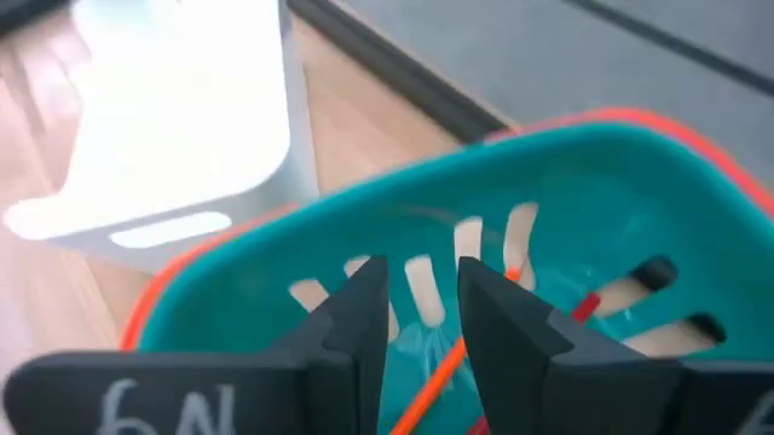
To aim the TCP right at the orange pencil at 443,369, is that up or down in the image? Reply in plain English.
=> Direction: down.
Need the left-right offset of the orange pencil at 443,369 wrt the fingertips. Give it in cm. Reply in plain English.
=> Looks like 2 cm to the right.
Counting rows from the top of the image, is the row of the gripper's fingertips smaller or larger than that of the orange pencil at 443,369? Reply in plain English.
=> The row number is smaller for the gripper's fingertips.
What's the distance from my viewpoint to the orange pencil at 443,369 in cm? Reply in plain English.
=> Around 20 cm.
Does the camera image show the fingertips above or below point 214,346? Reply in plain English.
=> In the camera image, the fingertips are above point 214,346.
